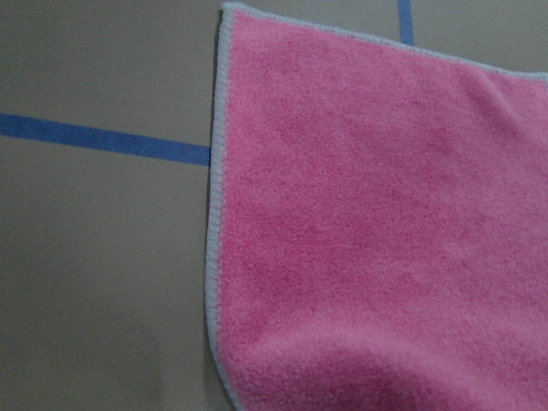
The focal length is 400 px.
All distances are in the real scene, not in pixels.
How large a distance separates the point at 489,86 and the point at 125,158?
0.785 feet

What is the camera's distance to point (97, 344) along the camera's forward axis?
16.2 centimetres

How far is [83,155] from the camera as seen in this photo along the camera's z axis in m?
0.178

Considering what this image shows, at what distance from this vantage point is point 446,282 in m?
0.215

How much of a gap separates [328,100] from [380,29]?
7.0 cm

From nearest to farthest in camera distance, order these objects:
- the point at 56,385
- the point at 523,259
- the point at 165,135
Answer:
the point at 56,385 → the point at 165,135 → the point at 523,259

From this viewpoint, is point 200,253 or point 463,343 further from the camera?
point 463,343

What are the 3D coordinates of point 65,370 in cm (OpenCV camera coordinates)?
(-8.2, 6.4, 15.6)

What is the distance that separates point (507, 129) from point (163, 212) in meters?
0.230

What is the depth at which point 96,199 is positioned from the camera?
175 millimetres

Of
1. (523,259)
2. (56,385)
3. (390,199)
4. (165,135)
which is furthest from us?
(523,259)

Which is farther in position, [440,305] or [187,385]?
[440,305]

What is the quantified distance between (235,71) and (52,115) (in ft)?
0.298

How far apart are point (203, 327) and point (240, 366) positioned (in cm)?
2.3

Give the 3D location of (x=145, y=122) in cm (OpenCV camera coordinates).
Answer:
(-6.2, -4.0, 19.0)

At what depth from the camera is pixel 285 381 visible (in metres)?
0.172

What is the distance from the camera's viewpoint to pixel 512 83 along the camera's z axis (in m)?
0.281

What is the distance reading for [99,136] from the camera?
18.2 cm

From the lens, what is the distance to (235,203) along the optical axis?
19.2 centimetres

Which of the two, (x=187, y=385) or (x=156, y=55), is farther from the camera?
(x=156, y=55)

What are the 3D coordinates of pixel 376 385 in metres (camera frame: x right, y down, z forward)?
(0.046, 0.080, 0.177)

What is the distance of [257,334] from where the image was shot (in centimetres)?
17.7

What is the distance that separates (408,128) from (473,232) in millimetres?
72
